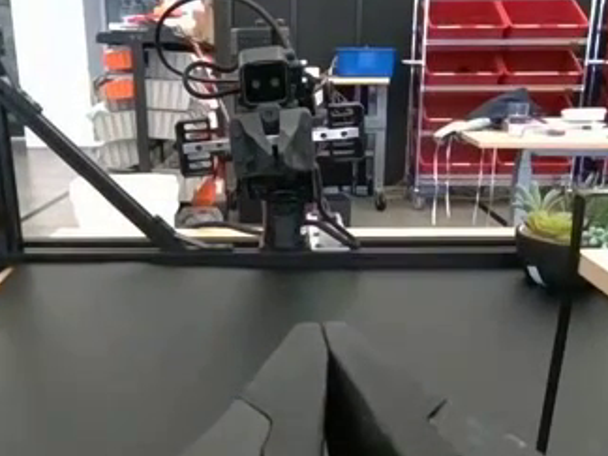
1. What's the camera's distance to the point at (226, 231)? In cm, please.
~84 cm
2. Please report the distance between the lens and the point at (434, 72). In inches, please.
~175 in
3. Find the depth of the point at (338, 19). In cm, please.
~449 cm
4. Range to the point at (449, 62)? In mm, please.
~4461 mm
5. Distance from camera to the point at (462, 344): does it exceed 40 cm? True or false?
True
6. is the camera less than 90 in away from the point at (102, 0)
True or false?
False
